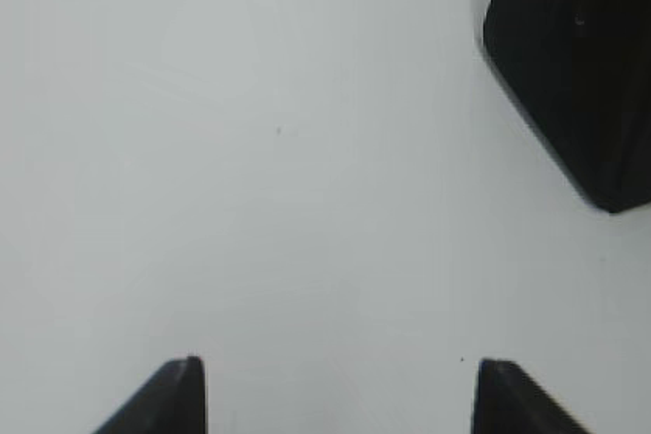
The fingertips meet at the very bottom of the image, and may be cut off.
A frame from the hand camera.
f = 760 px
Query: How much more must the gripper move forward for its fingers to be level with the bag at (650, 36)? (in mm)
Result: 234 mm.
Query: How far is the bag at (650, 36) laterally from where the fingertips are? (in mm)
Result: Right by 134 mm.
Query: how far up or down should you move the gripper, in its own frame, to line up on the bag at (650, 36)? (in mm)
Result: Up by 29 mm.
